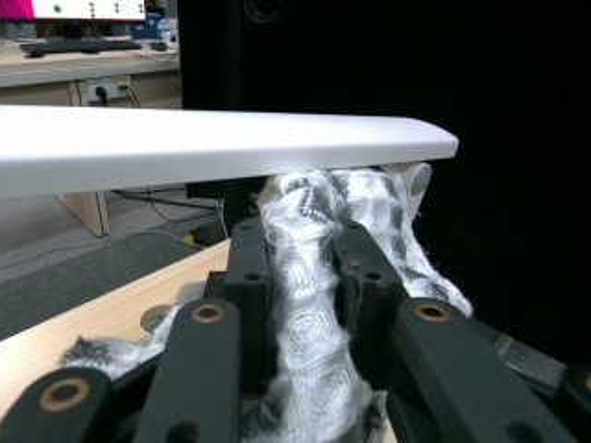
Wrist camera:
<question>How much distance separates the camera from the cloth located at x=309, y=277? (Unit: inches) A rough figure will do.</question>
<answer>3 inches</answer>
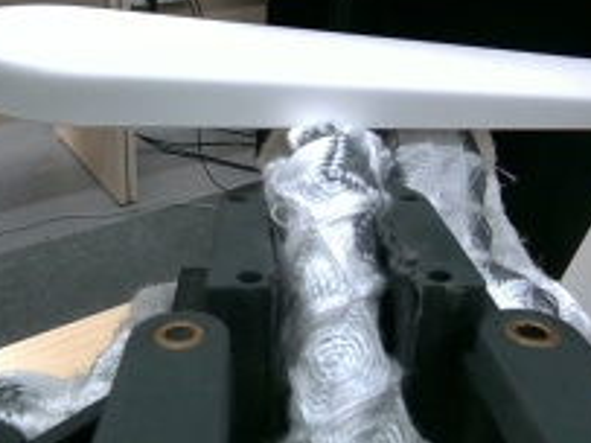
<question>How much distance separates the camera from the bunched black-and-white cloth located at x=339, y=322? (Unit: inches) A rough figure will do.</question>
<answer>3 inches</answer>
